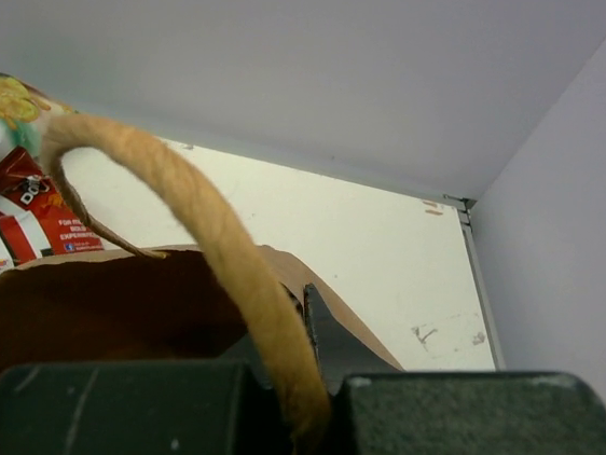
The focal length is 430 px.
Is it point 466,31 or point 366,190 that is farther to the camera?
point 366,190

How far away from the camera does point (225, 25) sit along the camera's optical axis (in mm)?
560

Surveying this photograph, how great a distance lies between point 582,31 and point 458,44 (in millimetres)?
153

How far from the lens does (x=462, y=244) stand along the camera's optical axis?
2.148ft

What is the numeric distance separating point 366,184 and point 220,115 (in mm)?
256

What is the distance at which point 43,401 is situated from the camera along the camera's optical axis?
32 mm

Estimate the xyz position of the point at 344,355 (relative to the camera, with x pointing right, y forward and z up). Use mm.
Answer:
(9, 88, -27)

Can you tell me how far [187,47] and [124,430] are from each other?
631 millimetres

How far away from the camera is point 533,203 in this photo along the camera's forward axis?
604mm

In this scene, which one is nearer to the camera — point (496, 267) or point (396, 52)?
point (396, 52)

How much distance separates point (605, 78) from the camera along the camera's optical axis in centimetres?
52.4

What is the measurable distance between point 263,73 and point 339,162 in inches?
7.39

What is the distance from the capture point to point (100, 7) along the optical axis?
1.812 feet

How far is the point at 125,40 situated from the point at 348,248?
420 millimetres

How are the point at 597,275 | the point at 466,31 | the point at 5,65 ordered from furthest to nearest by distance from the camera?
1. the point at 5,65
2. the point at 466,31
3. the point at 597,275

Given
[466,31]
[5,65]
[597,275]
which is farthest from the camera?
[5,65]

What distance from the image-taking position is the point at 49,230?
0.420 m

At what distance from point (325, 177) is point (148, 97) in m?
0.296

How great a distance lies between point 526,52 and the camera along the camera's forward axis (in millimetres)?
559

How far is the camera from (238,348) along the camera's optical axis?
9.1cm

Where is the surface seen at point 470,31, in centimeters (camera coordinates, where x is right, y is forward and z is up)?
(21.7, 54.5, 25.3)

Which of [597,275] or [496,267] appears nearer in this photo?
[597,275]

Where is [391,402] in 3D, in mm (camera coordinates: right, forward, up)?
(7, 33, -14)
